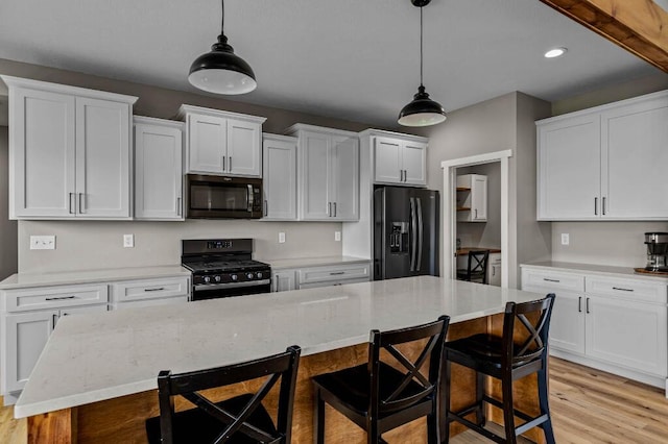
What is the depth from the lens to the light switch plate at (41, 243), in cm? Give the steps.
Edge pixels: (29, 242), (55, 242)
True size across the line of sight: about 21.8 cm
Size in pixels = 55 - 29 = 26 px
Focal length: about 380 px
Distance from the camera = focal length * true size / size in pixels = 380 * 21.8 / 26 = 318.6 cm
